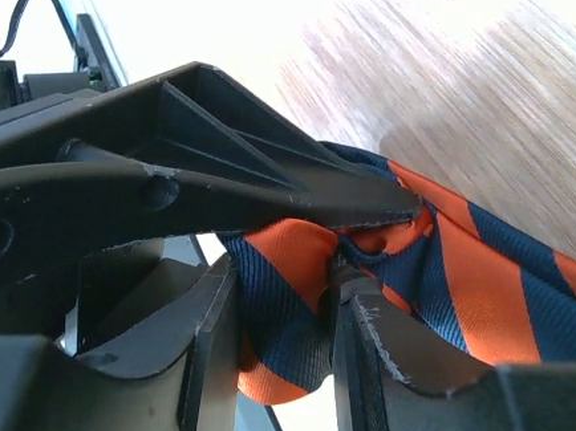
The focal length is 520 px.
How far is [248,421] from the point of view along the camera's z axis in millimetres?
309

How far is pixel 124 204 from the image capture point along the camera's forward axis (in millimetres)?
105

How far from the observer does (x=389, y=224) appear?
0.485ft

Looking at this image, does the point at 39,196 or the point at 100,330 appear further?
the point at 100,330

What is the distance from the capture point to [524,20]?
119 millimetres

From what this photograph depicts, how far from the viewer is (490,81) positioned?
0.13 m

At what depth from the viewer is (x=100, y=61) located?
453 millimetres

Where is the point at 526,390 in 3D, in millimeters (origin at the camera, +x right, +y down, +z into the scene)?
(15, 11, 33)

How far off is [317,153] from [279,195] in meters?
0.03

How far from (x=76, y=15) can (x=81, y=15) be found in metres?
0.05

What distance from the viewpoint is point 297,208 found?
0.13 m

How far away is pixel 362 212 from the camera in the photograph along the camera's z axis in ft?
0.46

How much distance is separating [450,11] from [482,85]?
23mm

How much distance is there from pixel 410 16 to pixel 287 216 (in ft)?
0.23

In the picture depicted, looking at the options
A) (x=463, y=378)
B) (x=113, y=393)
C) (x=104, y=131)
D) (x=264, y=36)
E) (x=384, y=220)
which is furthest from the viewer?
(x=264, y=36)

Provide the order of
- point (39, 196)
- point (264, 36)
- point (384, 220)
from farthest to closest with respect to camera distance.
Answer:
1. point (264, 36)
2. point (384, 220)
3. point (39, 196)

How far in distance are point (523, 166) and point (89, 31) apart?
1.468 ft

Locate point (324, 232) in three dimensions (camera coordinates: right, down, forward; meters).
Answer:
(0.009, 0.004, 0.132)

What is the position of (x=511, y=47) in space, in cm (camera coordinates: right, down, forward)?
(5.4, -4.1, 12.4)

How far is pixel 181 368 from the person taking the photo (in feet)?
0.24

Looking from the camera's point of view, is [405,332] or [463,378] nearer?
[463,378]

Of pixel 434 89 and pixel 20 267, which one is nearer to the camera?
pixel 20 267

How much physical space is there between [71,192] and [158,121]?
5.4 cm
